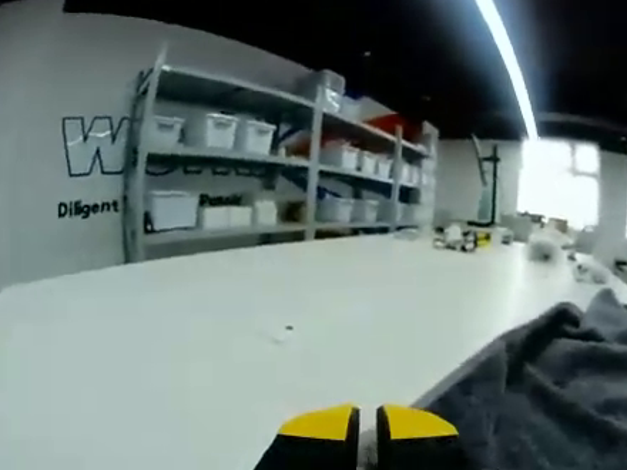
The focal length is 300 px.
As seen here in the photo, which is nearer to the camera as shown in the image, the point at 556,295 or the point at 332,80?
the point at 556,295

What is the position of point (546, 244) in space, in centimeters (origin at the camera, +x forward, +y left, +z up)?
(93.6, -91.0, -0.9)

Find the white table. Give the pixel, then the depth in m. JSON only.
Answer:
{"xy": [185, 358], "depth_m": 0.272}

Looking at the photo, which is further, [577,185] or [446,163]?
[446,163]

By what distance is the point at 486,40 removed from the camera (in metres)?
2.191

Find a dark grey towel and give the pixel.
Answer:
[584, 416]

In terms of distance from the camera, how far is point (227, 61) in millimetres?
2519

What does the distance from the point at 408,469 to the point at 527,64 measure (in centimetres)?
385.4

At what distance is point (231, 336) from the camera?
12.99 inches

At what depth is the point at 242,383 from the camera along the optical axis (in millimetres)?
235

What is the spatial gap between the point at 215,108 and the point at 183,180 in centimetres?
69.9

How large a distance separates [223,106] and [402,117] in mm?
3294

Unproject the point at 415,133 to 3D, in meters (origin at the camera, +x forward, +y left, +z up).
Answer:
(4.737, -1.660, 1.774)

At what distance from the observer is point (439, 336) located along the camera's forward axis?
32.8cm

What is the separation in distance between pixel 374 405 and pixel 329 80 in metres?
3.029

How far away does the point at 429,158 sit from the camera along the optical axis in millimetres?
4786

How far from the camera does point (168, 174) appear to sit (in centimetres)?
231.8

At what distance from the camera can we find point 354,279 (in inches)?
24.24

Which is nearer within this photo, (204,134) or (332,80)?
(204,134)
